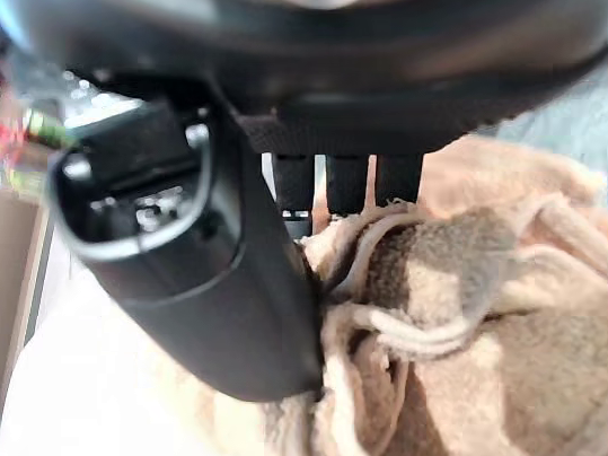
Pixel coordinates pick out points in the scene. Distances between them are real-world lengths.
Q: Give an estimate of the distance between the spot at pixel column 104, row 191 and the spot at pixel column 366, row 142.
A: approximately 0.056m
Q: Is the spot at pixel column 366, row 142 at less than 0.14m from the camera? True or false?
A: true
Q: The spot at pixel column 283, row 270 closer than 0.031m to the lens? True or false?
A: false
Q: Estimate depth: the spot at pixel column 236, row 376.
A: approximately 0.084m
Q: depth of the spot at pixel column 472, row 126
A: approximately 0.066m
